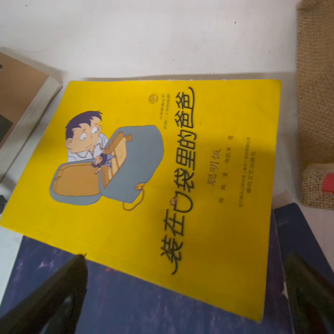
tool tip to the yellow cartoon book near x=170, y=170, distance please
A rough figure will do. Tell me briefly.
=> The distance from the fingertips to the yellow cartoon book near x=170, y=170 is 7 centimetres.
